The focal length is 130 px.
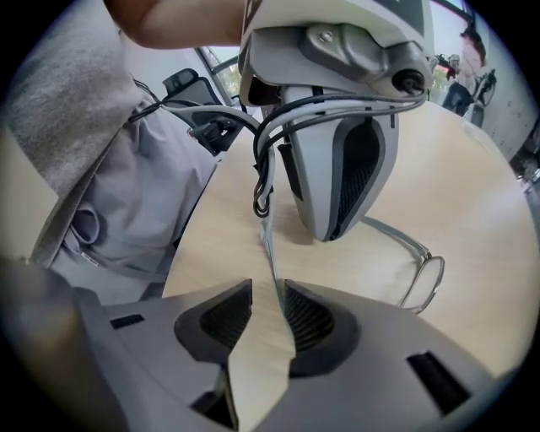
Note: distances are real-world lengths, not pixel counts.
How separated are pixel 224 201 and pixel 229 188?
0.082 feet

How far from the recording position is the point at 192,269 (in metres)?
0.173

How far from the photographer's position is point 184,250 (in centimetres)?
19.0

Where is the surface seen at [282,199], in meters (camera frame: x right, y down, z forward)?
(0.018, -0.026, 0.175)

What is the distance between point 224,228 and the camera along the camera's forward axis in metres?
0.185

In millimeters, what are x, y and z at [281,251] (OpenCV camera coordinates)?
(15, 40, 151)

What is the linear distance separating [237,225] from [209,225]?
5.1cm

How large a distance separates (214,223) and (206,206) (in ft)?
0.138

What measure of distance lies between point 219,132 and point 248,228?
1.239m

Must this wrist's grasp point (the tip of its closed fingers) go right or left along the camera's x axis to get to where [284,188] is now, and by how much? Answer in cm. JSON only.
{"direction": "right", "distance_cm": 3.0}

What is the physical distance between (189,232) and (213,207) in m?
0.061

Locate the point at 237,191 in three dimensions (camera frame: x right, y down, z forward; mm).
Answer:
(-52, -43, 205)

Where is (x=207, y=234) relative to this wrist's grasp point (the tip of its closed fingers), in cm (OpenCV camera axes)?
(-8.9, -2.7, 8.2)

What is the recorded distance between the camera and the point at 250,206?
189 millimetres

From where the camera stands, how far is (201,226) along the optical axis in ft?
0.651

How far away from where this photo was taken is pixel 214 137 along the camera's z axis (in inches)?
39.04

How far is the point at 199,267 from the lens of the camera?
17.2 cm

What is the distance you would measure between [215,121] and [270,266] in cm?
132.7

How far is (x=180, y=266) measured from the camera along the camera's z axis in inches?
7.09

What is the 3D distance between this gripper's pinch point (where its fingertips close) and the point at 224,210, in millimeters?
130

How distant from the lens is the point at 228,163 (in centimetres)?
24.0
